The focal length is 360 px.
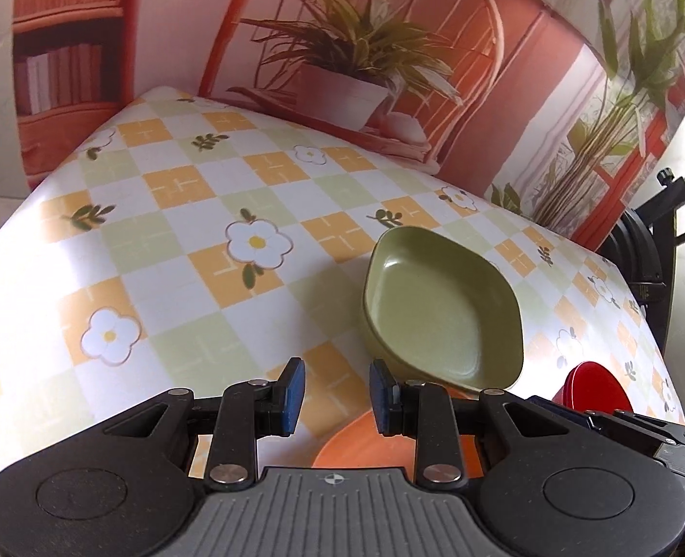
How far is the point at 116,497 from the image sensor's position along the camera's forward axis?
46mm

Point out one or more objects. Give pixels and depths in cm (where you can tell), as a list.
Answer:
- green plates (438, 302): 30.2 cm
- black stand (666, 224)
- red plate (593, 389): 25.6 cm
- orange plate (365, 442): 18.1 cm

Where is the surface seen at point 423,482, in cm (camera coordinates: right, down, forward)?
(1.5, 3.7, 5.8)

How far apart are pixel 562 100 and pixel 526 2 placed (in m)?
0.185

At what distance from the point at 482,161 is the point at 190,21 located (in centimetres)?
50.8

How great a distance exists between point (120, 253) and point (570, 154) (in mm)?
702

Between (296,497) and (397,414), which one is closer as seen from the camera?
(296,497)

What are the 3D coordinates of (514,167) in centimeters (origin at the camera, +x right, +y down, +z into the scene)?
(31.0, -20.0, 58.0)

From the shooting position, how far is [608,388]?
0.250 m

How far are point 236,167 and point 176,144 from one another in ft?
0.235

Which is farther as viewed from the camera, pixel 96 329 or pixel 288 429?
pixel 96 329

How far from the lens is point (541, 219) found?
66.7 cm

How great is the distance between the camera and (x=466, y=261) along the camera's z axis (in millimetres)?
312

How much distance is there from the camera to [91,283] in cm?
20.3

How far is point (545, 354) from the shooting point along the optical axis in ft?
1.056

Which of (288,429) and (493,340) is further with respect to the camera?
(493,340)

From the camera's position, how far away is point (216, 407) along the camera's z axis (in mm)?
88

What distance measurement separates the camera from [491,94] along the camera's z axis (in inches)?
18.77
